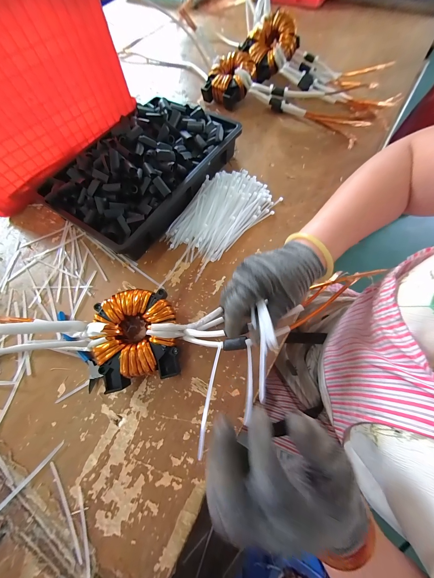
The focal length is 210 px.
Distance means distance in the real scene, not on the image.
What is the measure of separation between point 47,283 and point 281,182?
0.505 m

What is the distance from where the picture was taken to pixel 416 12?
0.744 m

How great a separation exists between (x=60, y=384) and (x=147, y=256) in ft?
0.809

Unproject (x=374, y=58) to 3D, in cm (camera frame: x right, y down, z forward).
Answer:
(52.6, -76.7, 69.7)

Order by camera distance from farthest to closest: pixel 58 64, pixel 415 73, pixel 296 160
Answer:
1. pixel 415 73
2. pixel 296 160
3. pixel 58 64

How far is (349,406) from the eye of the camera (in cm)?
24.4

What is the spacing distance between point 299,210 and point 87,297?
434 mm

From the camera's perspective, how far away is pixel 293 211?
422 mm

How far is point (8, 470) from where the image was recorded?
10.94 inches

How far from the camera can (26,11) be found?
0.297m

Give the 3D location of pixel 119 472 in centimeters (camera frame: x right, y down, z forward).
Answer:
(-12.7, 23.9, 27.3)

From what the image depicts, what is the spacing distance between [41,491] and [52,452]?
0.041 m

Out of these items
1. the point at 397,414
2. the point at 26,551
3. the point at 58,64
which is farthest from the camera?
the point at 58,64

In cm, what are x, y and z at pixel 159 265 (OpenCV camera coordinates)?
(-10.7, -4.4, 38.9)

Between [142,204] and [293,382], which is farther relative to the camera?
[293,382]

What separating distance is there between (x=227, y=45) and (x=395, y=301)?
3.228ft

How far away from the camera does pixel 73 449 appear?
0.930ft

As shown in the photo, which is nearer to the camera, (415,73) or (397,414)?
(397,414)

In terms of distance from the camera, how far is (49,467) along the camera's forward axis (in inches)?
10.91

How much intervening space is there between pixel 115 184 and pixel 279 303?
0.327m

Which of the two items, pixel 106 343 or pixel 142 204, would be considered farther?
pixel 142 204

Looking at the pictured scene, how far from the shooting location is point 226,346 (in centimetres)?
26.9

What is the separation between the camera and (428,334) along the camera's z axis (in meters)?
0.182
